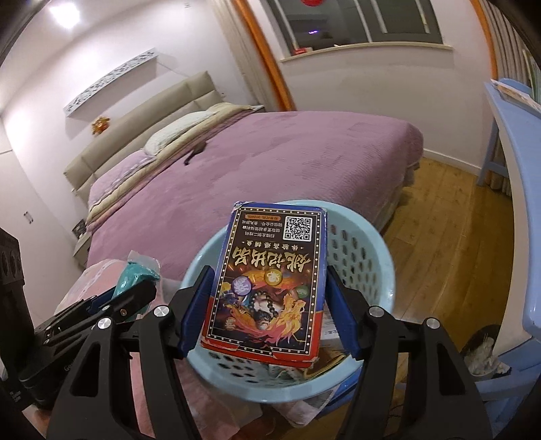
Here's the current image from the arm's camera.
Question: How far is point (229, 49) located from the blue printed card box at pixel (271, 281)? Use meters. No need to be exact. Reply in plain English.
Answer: The straight-line distance between point (229, 49) and the blue printed card box at pixel (271, 281) is 2.89 m.

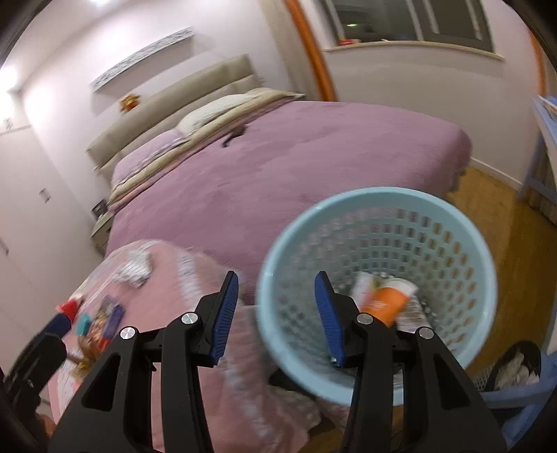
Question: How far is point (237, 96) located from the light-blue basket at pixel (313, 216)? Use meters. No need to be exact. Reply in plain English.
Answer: The straight-line distance between point (237, 96) and the light-blue basket at pixel (313, 216) is 1.73 m.

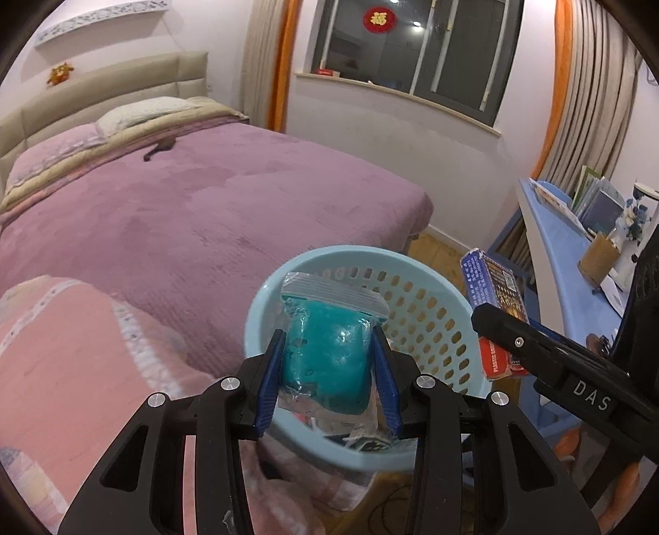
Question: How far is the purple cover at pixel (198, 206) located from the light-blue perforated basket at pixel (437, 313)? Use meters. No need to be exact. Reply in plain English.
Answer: The straight-line distance between the purple cover at pixel (198, 206) and the light-blue perforated basket at pixel (437, 313) is 0.65 m.

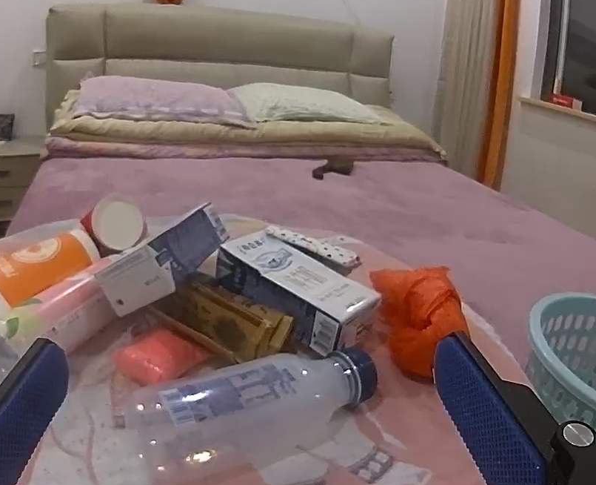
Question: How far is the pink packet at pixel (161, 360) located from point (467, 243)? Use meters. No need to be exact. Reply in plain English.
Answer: The straight-line distance between the pink packet at pixel (161, 360) and point (467, 243) is 1.02 m.

